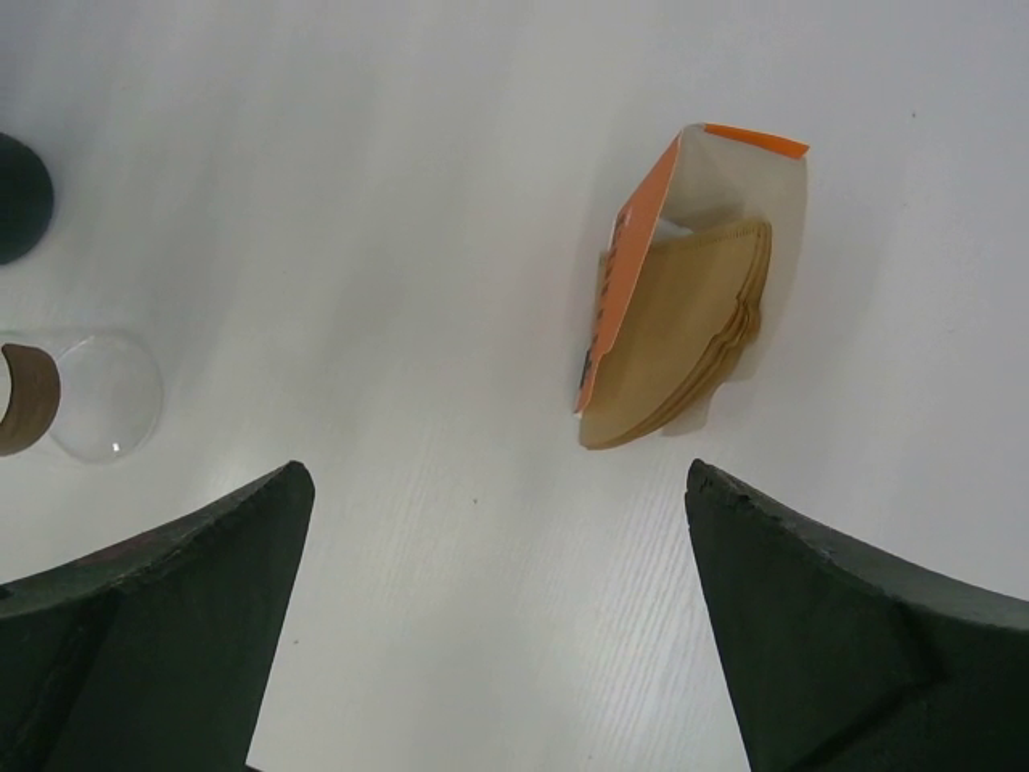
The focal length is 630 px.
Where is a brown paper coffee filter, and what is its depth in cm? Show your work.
Position in the image: (692, 314)
Opposite edges: (638, 436), (732, 224)
Size in pixels = √((732 − 638)² + (436 − 224)²) = 232 px
Physical size ≈ 11.8 cm
Depth = focal length × physical size / size in pixels = 630 × 11.8 / 232 = 32.0 cm
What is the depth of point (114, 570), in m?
0.08
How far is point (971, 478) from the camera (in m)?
0.37
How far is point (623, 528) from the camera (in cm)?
38.0
